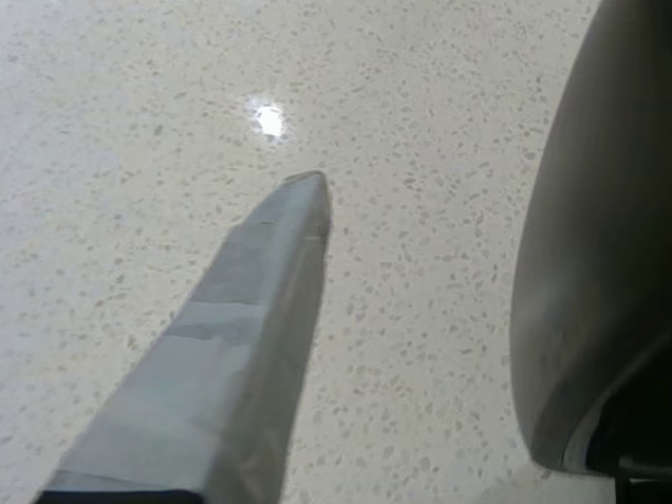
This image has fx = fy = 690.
Tell me the distance between the camera and the surface at (237, 7). Give it in mm.
401mm from the camera.
How far from the camera would you say the surface at (417, 238) is in mm?
The surface at (417, 238) sits about 308mm away.
Is it the surface at (355, 503) or the surface at (323, 48) that's farther from the camera?
The surface at (323, 48) is more distant.
